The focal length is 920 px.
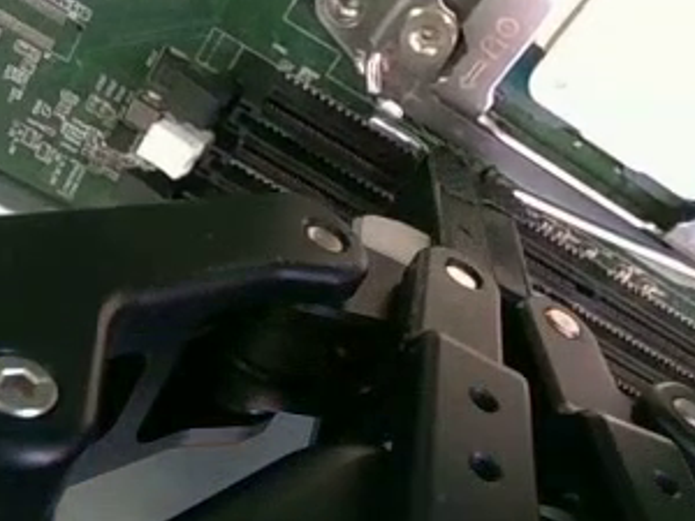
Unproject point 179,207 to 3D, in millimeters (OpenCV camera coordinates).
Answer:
(-18, -6, 103)

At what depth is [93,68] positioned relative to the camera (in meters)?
0.16

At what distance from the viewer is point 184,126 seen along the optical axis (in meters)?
0.14

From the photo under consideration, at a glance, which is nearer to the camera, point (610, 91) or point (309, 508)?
point (309, 508)

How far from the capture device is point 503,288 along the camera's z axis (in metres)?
0.12

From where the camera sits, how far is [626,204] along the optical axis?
0.16 m

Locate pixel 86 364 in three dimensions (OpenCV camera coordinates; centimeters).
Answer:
(-2.1, 0.9, 7.6)

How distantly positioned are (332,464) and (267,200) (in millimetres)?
39

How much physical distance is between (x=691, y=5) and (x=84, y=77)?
98mm

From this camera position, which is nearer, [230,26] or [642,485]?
[642,485]

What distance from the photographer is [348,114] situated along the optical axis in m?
0.16

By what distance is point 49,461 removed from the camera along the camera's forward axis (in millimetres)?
68

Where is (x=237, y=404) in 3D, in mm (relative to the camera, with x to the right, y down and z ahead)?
(-13, 17, 108)

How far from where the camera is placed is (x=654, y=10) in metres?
0.13

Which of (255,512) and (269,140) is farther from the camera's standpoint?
(269,140)

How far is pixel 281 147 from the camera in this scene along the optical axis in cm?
15.6

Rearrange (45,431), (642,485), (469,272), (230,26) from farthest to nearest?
(230,26) > (469,272) > (642,485) > (45,431)

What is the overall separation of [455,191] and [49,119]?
0.07 meters

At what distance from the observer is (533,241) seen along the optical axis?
16.3 cm

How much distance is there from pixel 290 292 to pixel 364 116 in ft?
0.20

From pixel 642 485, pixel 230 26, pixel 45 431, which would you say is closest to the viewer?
pixel 45 431
